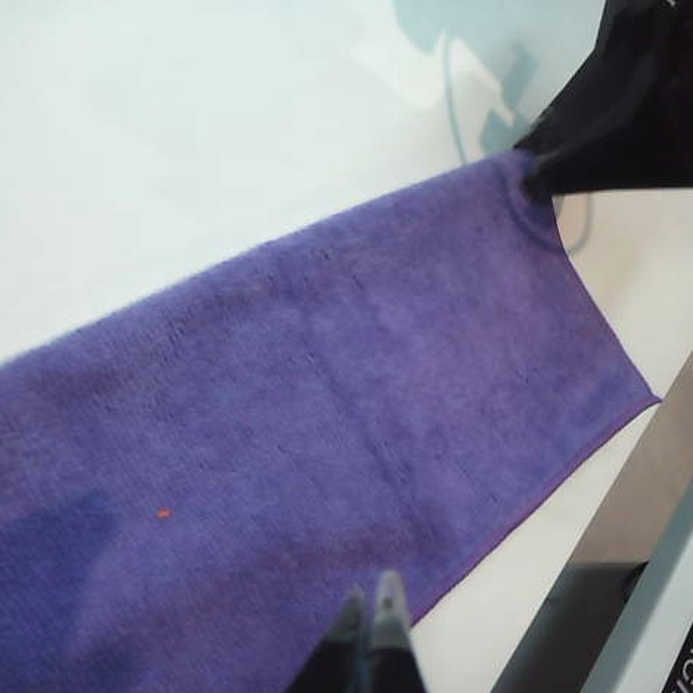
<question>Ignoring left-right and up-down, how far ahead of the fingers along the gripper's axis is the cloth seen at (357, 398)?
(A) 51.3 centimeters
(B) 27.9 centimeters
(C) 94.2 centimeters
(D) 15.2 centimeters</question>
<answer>(D) 15.2 centimeters</answer>
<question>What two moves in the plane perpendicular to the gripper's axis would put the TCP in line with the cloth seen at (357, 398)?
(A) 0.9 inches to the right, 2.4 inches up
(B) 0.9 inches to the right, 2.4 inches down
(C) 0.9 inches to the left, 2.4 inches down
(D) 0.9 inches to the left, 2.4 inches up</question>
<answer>(C) 0.9 inches to the left, 2.4 inches down</answer>
